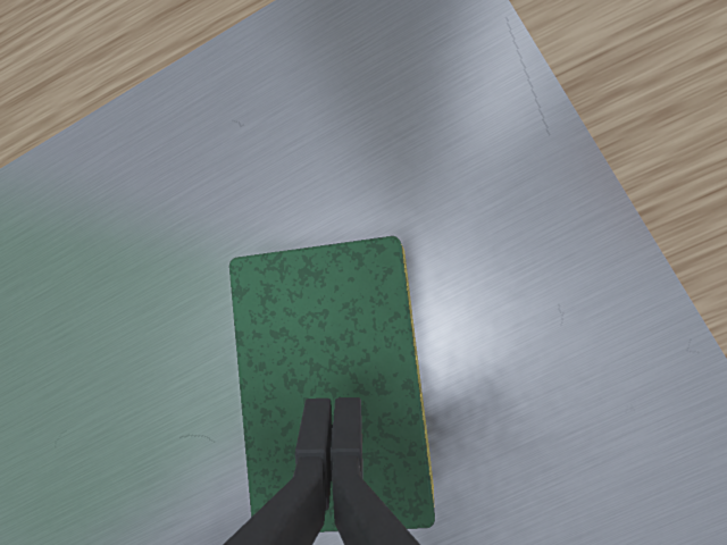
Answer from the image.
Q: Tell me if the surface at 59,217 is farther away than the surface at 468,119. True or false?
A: true
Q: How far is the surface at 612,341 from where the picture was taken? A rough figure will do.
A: 15 cm
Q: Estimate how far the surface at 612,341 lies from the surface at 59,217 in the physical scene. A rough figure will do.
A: 24 cm
